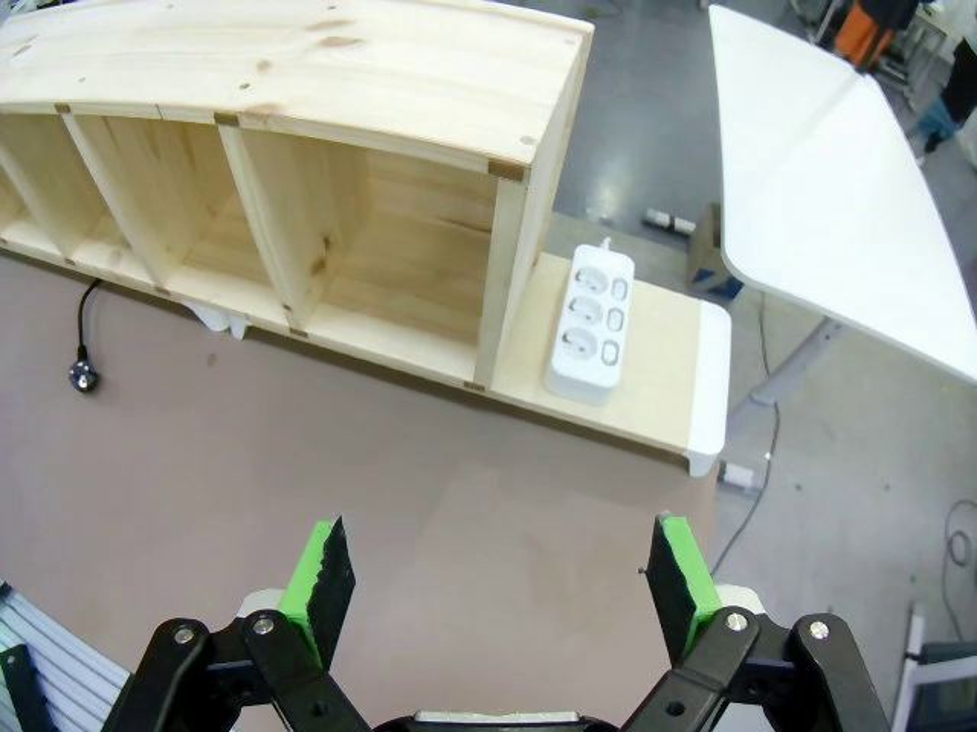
Edge to edge, the white power strip spans 69 mm.
The distance between the lens and the white power strip is 544 mm.
